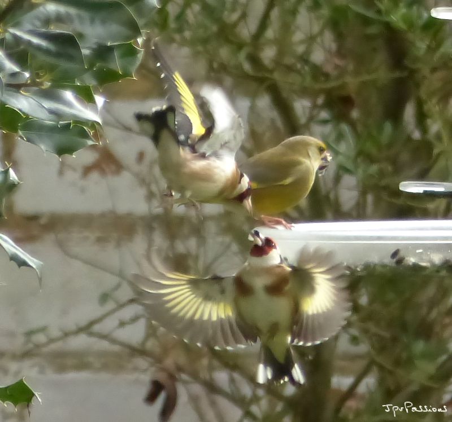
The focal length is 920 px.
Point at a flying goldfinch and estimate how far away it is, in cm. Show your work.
Position in the image: (252, 304)
Edges: (142, 301), (349, 308)
Apparent span = √((349 − 142)² + (308 − 301)²) = 207 px
Actual span ≈ 17.0 cm
Distance = focal length × actual span / apparent span = 920 × 17.0 / 207 = 75.6 cm
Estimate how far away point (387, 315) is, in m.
0.928
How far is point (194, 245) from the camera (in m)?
0.974
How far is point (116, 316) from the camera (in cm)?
96.9
